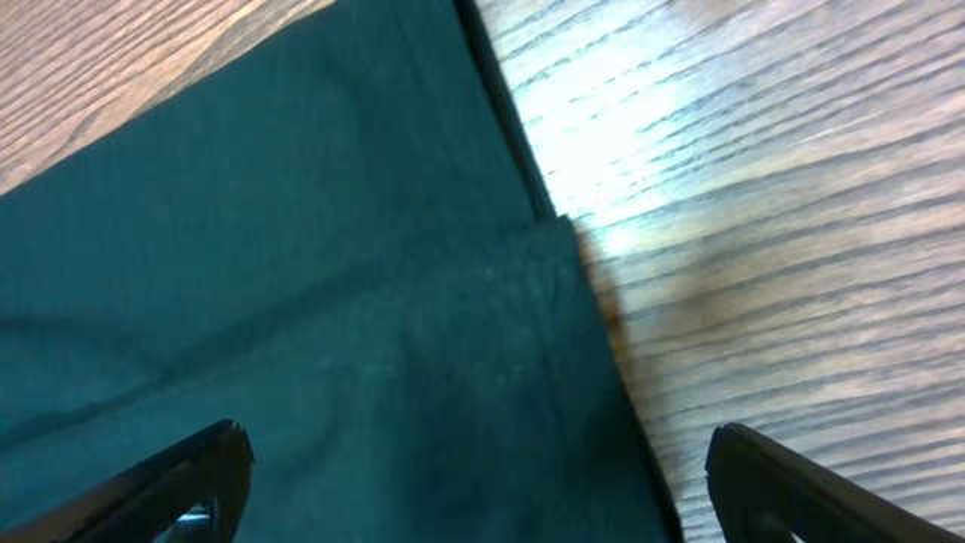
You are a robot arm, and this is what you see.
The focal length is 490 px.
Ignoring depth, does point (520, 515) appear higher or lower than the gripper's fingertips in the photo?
Point (520, 515) is lower in the photo.
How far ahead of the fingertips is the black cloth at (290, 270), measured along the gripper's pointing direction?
The black cloth at (290, 270) is 95 mm ahead.
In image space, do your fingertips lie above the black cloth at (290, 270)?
No.
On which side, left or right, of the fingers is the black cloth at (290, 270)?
Going by the photo, left.
